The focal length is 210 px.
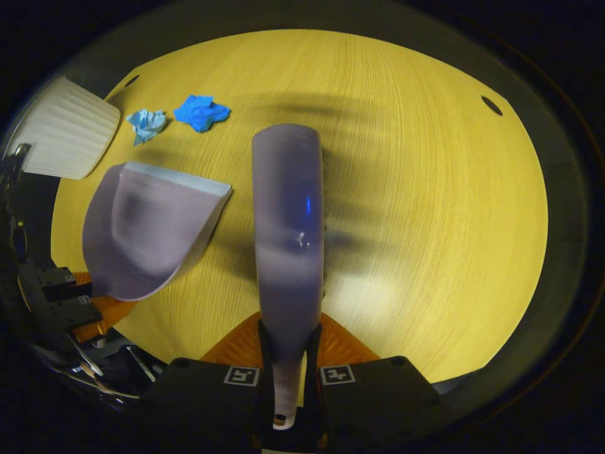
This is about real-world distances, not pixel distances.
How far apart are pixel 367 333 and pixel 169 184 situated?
0.296m

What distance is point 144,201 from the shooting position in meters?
0.203

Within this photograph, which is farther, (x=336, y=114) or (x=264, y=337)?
(x=336, y=114)

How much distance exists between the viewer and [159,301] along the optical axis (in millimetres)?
197

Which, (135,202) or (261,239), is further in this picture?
(135,202)

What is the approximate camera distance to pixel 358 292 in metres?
0.182

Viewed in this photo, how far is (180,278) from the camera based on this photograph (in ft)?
0.640

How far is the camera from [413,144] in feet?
0.599

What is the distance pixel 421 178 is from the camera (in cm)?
18.1

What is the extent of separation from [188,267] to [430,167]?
0.286 metres

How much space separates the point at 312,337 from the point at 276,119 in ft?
0.755

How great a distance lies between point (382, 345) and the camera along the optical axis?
0.177 meters

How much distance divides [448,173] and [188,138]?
0.312m

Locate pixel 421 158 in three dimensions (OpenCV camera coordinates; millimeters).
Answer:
(133, -85, 182)

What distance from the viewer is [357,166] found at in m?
0.186

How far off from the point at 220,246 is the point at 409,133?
252 mm

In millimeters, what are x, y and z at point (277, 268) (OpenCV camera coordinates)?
(-13, 24, 101)

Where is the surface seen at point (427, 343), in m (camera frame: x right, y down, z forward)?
(0.160, 0.159, 0.172)

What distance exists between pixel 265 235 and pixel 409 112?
0.240m

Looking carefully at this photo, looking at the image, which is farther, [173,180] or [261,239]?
[173,180]

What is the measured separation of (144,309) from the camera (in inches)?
7.87
